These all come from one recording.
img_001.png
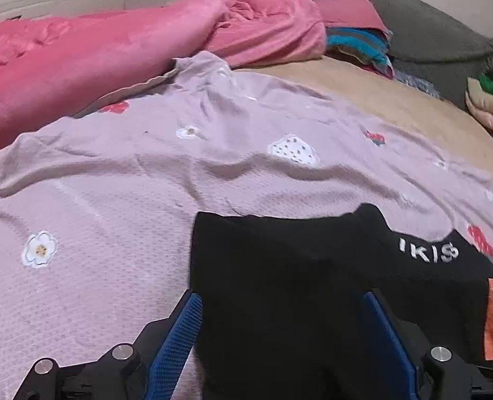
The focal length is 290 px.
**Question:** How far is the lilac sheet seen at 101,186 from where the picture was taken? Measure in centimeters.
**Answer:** Around 24.9 centimeters.

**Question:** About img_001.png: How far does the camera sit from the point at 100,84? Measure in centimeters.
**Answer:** Around 37.4 centimeters.

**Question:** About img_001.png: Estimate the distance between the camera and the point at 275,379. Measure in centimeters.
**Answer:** Around 13.3 centimeters.

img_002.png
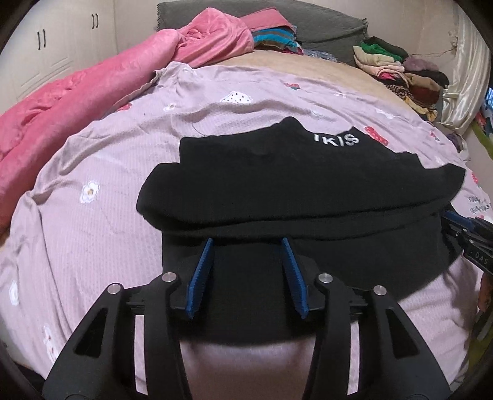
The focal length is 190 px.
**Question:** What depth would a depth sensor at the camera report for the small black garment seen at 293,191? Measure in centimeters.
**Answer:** Around 17.0 centimeters.

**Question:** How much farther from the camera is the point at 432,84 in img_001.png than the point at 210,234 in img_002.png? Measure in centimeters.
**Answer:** 137.1 centimeters.

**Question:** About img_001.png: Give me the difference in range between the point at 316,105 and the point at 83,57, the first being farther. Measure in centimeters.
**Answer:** Around 18.5 centimeters.

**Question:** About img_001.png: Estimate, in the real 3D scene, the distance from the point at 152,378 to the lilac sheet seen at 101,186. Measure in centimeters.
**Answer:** Around 22.2 centimeters.

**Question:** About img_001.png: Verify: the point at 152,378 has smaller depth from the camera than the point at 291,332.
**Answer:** Yes.

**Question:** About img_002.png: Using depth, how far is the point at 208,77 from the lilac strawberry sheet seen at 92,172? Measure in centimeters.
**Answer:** Around 43.6 centimeters.

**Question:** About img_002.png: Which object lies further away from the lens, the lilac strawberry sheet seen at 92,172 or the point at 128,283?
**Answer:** The lilac strawberry sheet seen at 92,172.

